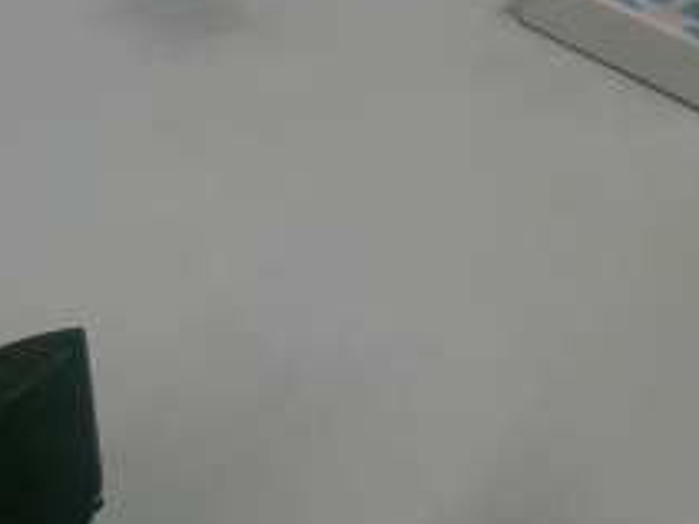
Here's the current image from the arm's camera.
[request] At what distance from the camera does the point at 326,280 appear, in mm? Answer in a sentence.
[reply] In this image, the depth of the point at 326,280 is roughly 223 millimeters.
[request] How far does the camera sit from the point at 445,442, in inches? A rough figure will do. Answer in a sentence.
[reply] The estimated depth of the point at 445,442 from the camera is 7 inches.
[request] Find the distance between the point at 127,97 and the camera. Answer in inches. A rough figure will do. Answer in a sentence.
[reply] The point at 127,97 has a depth from the camera of 11 inches.
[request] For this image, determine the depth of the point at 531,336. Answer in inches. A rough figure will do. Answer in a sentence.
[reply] Along the camera's viewing axis, the point at 531,336 is 9 inches out.
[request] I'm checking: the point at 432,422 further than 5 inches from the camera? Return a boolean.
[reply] True
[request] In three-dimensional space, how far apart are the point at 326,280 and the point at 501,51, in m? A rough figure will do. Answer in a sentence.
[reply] The point at 326,280 and the point at 501,51 are 0.20 meters apart.
